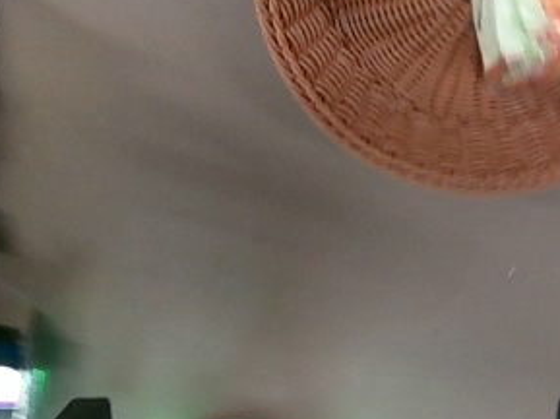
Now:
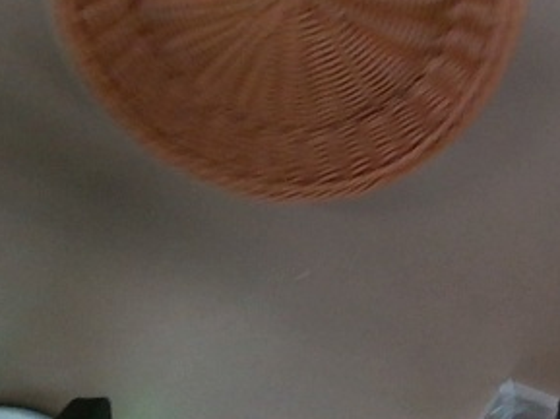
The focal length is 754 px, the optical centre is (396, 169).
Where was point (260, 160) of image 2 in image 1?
[466, 156]
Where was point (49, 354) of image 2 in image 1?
[269, 370]
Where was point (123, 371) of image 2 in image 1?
[337, 384]
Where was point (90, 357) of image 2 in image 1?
[307, 371]
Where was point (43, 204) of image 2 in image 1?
[256, 225]
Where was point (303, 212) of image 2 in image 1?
[507, 207]
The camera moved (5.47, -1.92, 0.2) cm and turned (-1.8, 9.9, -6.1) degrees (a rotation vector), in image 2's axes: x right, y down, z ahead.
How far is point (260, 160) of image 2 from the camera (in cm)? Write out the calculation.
Match in image 1: (466, 156)
Lens distortion: small
Corrected for the turn = (466, 156) rotated by (1.8, -9.9, 6.1) degrees = (338, 133)
Disparity in x = 338 - 260 = 78 px
Pixels from centre = 338 - 396 = -58 px
Depth = (focal length * move right - pixels from centre * move ahead) / disparity = (754 * 5.47 - (-58) * 0.2) / 78 = (4124.38 - (-11.6)) / 78 = 4135.98 / 78 = 53.0 cm
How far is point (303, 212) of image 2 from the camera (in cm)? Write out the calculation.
Match in image 1: (507, 207)
Lens distortion: small
Corrected for the turn = (507, 207) rotated by (1.8, -9.9, 6.1) degrees = (373, 188)
Disparity in x = 373 - 303 = 70 px
Pixels from centre = 373 - 396 = -23 px
Depth = (focal length * move right - pixels from centre * move ahead) / disparity = (754 * 5.47 - (-23) * 0.2) / 70 = (4124.38 - (-4.6)) / 70 = 4128.98 / 70 = 59.0 cm
